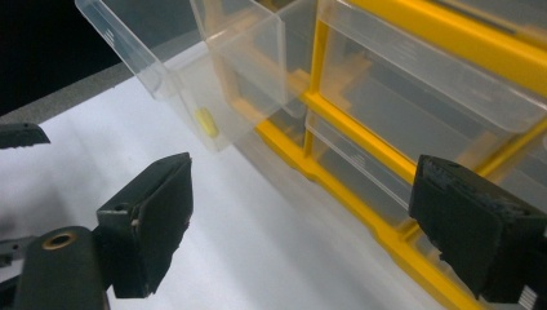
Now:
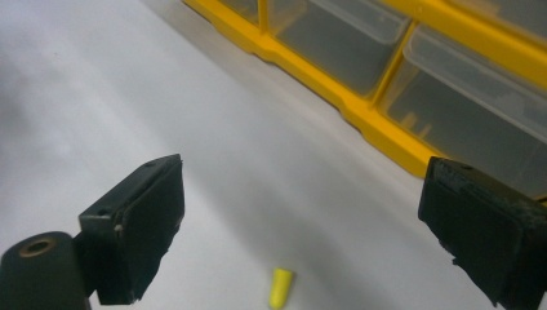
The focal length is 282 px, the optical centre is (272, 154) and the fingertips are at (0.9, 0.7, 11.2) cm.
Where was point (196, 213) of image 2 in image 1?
out of view
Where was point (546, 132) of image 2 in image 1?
out of view
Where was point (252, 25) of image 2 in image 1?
[297, 146]
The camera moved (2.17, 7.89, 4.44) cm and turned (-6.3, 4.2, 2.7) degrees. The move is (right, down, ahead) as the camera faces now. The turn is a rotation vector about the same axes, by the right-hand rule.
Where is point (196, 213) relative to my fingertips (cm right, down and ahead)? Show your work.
Same point in image 1: out of view, so can't triangulate
Estimated depth ~ 21.0 cm
Right of the camera = (x - centre x) * depth / focal length = (196 - 272) * 21.0 / 282 = -5.7 cm
Down from the camera = (y - centre y) * depth / focal length = (213 - 154) * 21.0 / 282 = 4.4 cm
Offset = (right, down, depth) - fingertips = (-5.7, 4.4, 21.0) - (0.9, 0.7, 11.2) = (-6.6, 3.7, 9.8) cm
If I closed now, would that point be between the fingertips? no
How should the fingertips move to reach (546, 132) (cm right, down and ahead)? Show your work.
Same point in image 1: out of view, so can't triangulate
Estimated depth ~ 13.0 cm
Right of the camera = (x - centre x) * depth / focal length = (546 - 272) * 13.0 / 282 = 12.6 cm
Down from the camera = (y - centre y) * depth / focal length = (132 - 154) * 13.0 / 282 = -1.0 cm
Offset = (right, down, depth) - fingertips = (12.6, -1.0, 13.0) - (0.9, 0.7, 11.2) = (11.7, -1.7, 1.8) cm
If I closed now, would that point be between the fingertips? no
